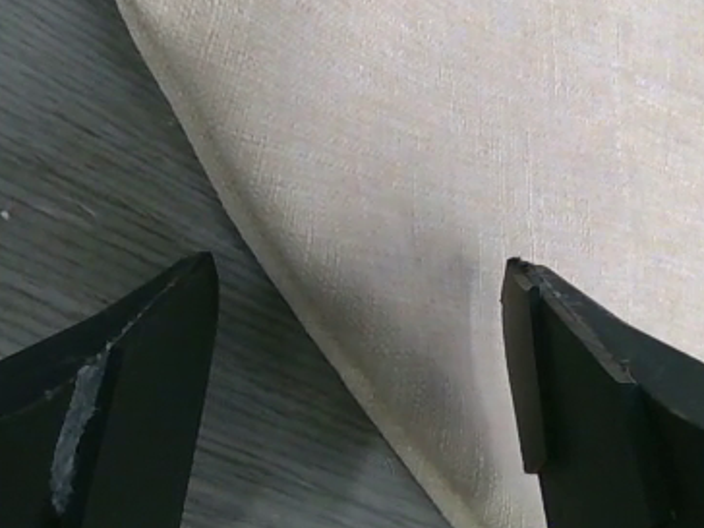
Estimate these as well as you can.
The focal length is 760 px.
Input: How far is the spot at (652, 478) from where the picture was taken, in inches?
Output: 3.1 in.
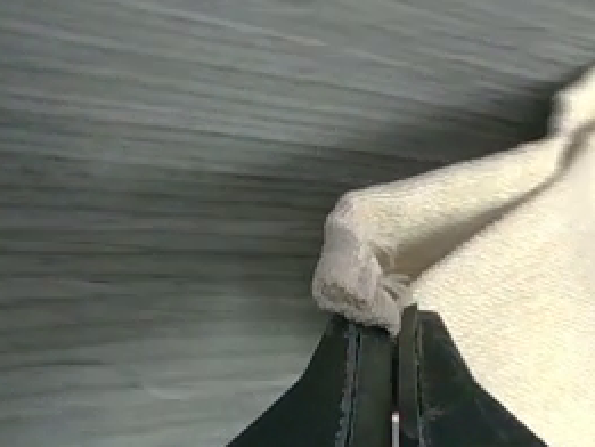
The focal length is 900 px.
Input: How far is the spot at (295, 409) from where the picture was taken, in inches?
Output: 3.9 in.
